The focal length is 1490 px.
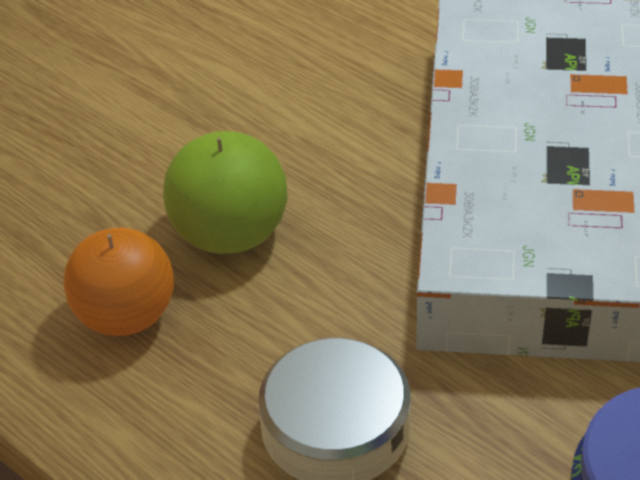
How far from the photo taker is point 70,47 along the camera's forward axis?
3.611ft

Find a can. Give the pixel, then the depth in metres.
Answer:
[335,410], 0.822 metres

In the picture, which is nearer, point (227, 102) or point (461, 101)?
point (461, 101)

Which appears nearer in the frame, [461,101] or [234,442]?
[234,442]

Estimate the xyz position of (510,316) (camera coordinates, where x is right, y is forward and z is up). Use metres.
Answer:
(0.110, 0.862, -0.044)

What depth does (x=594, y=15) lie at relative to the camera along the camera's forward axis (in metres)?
1.017

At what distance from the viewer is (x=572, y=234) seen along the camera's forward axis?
87.9 cm

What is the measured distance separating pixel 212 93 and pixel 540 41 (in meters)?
0.233

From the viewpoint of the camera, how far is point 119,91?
3.494 ft

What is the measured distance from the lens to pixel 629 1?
3.366 ft

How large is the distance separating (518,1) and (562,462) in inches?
13.73

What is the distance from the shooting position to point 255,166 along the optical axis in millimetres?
912

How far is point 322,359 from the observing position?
0.847 m

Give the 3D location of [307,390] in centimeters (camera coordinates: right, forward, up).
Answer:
(-0.7, 83.3, -8.4)

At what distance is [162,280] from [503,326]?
0.663 ft

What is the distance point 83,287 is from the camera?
87.2 cm

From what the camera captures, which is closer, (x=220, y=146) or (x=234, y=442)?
(x=234, y=442)
